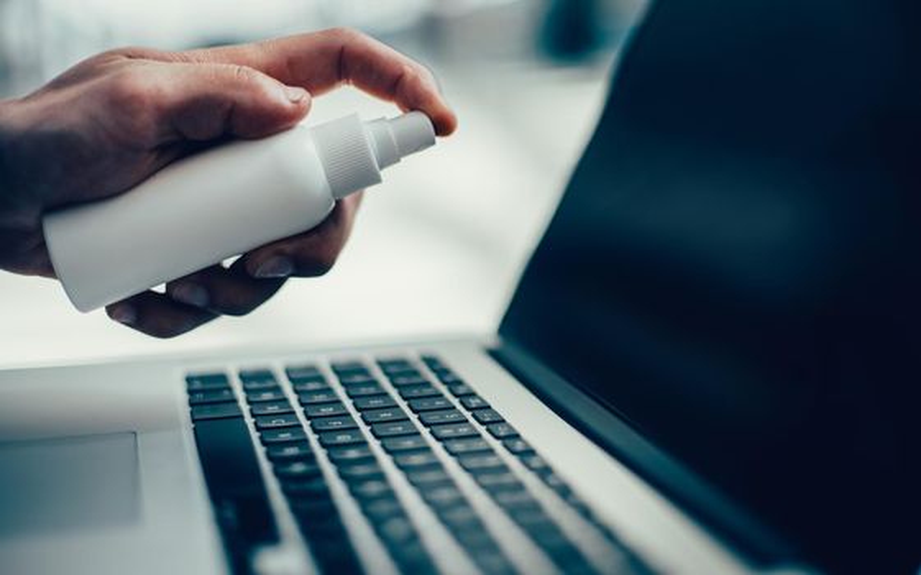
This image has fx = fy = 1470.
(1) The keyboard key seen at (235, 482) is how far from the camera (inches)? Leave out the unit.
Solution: 20.2
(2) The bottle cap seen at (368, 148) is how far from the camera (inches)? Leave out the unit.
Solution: 22.3
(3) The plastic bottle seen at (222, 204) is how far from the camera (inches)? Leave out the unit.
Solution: 21.7
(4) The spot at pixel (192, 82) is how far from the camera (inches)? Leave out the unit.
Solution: 22.5
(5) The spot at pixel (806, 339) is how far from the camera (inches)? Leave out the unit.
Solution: 20.1
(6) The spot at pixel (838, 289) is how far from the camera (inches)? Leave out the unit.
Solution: 19.8
